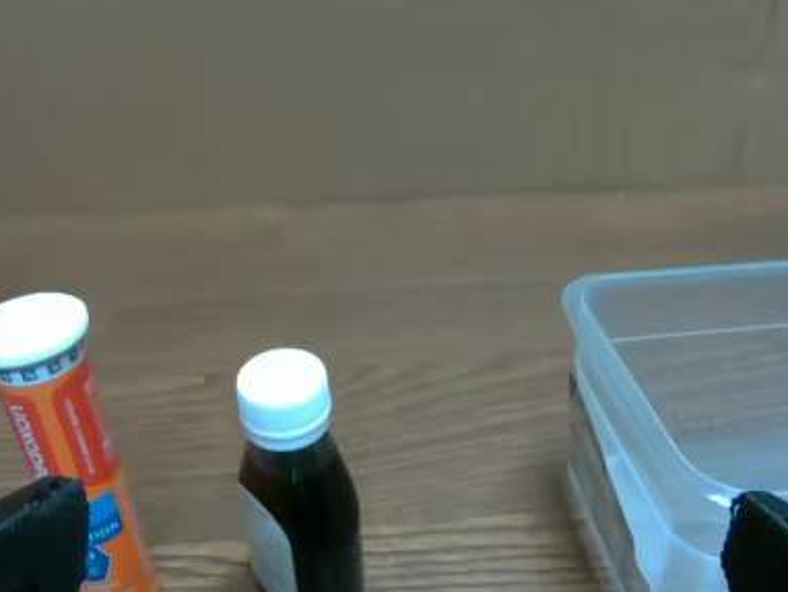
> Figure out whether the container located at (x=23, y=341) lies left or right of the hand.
Left
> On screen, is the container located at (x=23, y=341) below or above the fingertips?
Above
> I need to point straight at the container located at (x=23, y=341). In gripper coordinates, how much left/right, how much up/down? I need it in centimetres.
11 centimetres left / 3 centimetres down
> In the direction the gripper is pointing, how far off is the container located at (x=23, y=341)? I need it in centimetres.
Approximately 10 centimetres
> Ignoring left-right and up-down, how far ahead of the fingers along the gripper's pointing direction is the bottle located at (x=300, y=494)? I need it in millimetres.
Approximately 96 millimetres
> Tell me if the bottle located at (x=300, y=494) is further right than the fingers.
No
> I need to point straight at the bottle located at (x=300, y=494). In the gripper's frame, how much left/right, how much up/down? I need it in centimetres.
3 centimetres left / 9 centimetres down
